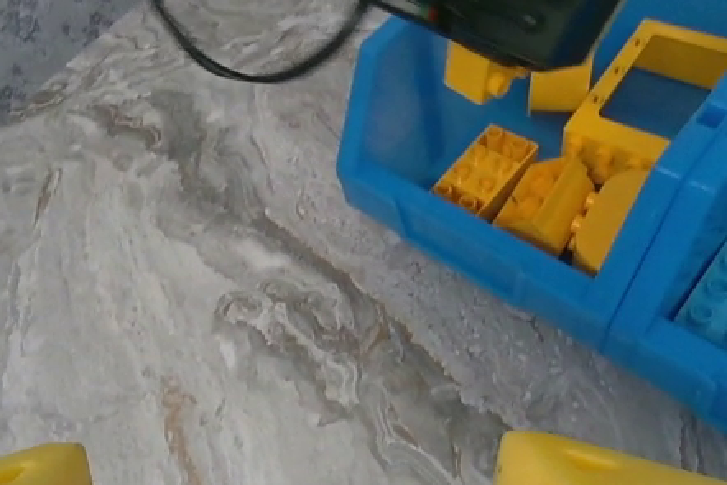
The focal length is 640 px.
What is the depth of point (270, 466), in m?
0.316
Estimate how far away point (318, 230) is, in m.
0.391
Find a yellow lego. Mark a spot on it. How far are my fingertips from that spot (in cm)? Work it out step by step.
Where the fingertips would meet: pixel (292, 467), depth ≈ 9.3 cm
Yellow lego: pixel (482, 178), depth ≈ 35.2 cm
Ahead = object depth - fingertip depth = 35.2 - 9.3 = 25.9 cm
Right of the fingertips ≈ 10.7 cm
Down from the fingertips ≈ -6.1 cm
Straight-line distance = √(ahead² + right² + down²) = √(25.9² + 10.7² + (-6.1)²) = 28.7 cm
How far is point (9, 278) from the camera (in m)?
0.437
